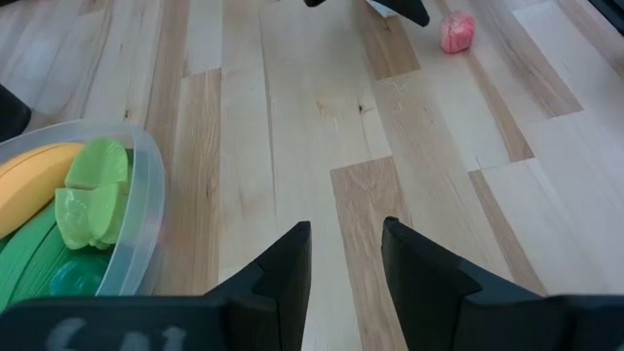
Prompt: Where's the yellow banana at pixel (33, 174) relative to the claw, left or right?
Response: left

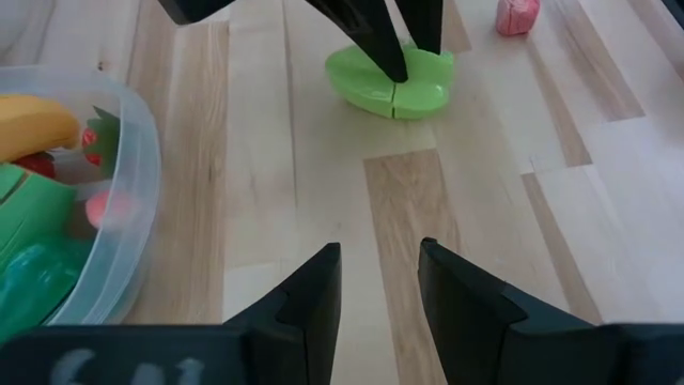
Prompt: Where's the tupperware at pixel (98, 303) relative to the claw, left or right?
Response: left

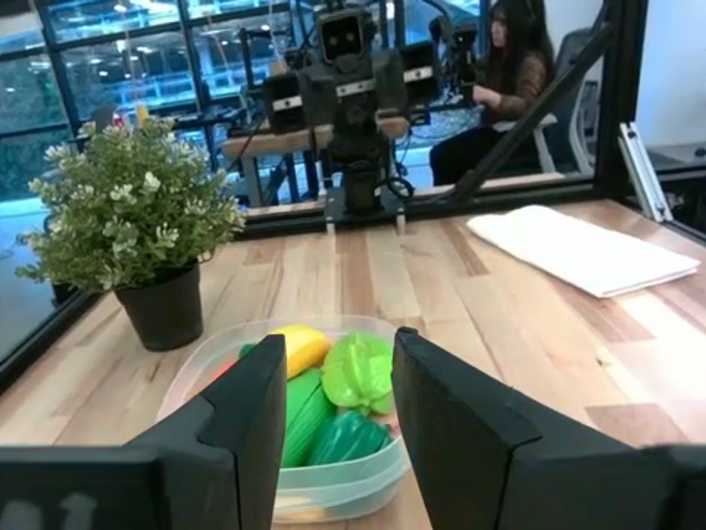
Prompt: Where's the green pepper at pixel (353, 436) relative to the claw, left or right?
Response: right

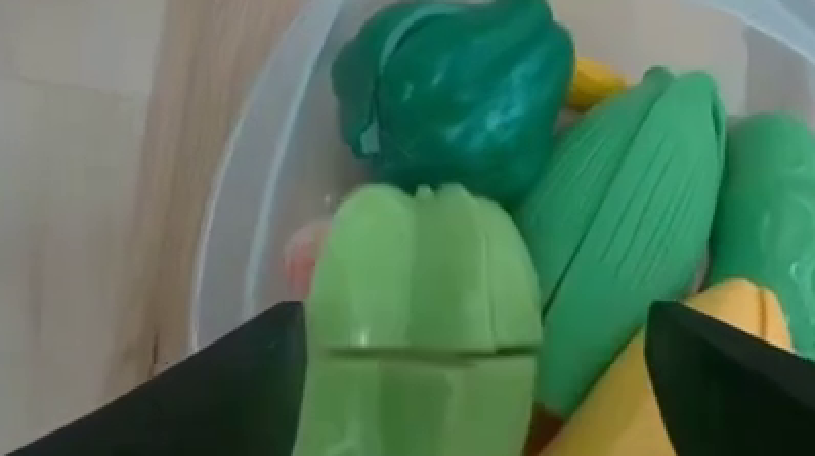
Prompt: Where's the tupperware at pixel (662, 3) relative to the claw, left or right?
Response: right

